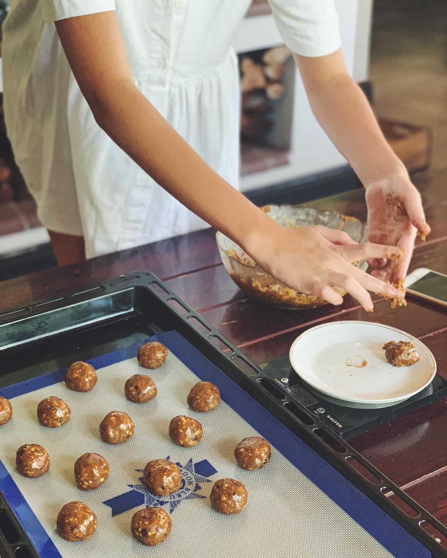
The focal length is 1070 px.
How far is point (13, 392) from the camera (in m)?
1.121
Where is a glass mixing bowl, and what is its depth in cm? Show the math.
Location: (269, 282)
Edges: (234, 282), (356, 218)
Size in pixels = √((356 - 234)² + (282 - 218)²) = 138 px
Physical size ≈ 16.2 cm
Distance from the camera = focal length × physical size / size in pixels = 1070 × 16.2 / 138 = 125.6 cm
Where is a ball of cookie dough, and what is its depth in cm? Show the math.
Location: (151, 525)
Edges: (130, 529), (171, 523)
Size in pixels = √((171 - 130)² + (529 - 523)²) = 41 px
Physical size ≈ 3.7 cm
Distance from the camera = focal length × physical size / size in pixels = 1070 × 3.7 / 41 = 96.6 cm
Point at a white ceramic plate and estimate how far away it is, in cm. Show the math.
Location: (359, 363)
Edges: (290, 350), (433, 376)
Size in pixels = √((433 - 290)² + (376 - 350)²) = 145 px
Physical size ≈ 15.3 cm
Distance from the camera = focal length × physical size / size in pixels = 1070 × 15.3 / 145 = 112.9 cm
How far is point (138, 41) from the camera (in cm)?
137.4
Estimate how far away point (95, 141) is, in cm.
144.1
